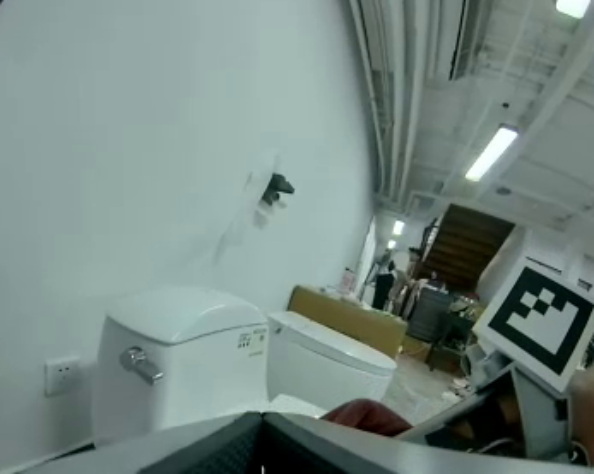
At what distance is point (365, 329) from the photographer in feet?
5.41

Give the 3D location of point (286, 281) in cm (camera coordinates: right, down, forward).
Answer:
(-6.5, 29.3, 168.9)

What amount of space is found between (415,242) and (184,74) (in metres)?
5.25

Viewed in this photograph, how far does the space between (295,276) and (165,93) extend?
1.44 meters

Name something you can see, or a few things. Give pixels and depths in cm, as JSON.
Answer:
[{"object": "toilet", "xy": [185, 349], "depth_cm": 35.6}]

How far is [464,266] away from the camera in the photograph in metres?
4.90

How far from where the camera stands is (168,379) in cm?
31.0

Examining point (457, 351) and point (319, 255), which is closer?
point (319, 255)

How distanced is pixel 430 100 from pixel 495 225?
9.772ft

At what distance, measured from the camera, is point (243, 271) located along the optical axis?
1143mm

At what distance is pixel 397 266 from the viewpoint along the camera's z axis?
14.788 feet

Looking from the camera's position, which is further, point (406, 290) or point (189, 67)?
point (406, 290)

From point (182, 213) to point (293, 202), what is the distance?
832mm

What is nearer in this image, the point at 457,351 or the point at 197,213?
the point at 197,213

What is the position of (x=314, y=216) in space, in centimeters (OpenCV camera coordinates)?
(12.3, -14.8, 187.8)

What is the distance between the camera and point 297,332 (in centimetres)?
117.6

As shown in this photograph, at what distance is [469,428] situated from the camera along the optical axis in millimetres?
115

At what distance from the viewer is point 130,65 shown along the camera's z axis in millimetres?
472
